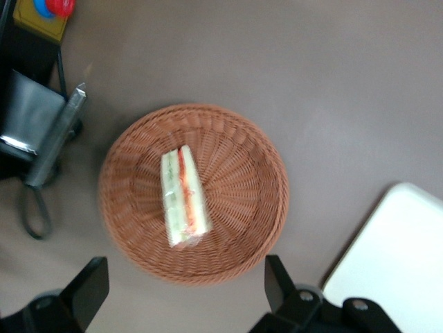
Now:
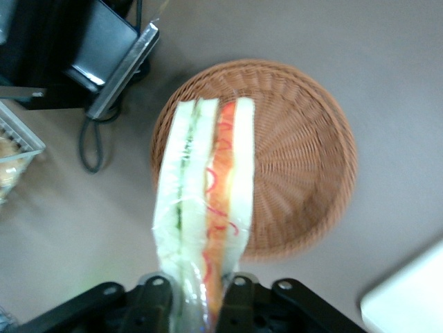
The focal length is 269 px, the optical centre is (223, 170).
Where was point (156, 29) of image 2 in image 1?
[83, 92]
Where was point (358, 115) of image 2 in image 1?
[279, 133]
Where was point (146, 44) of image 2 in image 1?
[75, 107]
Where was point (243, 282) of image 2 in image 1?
on the gripper
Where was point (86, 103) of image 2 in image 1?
[21, 170]
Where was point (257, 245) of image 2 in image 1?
[222, 268]
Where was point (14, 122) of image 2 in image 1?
out of view
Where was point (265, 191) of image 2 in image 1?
[217, 215]
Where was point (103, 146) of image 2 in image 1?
[47, 210]
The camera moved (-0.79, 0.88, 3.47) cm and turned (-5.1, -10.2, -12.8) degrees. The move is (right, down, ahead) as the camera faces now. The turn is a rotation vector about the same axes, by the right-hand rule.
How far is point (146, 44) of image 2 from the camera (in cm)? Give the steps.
Match in image 1: (75, 107)
Lens distortion: small
Corrected for the turn = (75, 107) rotated by (5.1, 10.2, 12.8) degrees = (148, 62)
Shift in y = 62 − 44 = 18 px
Pixels from centre = 62 − 170 = -108 px
Depth = (focal length × move down − pixels from centre × move ahead) / shift = (269 × 0.88 − (-108) × 3.47) / 18 = (236.72 − (-374.76)) / 18 = 611.48 / 18 = 34.0 cm
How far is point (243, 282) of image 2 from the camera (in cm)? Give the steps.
Match in image 1: it moves with the camera, so can't triangulate
Estimated depth ≈ 11.7 cm
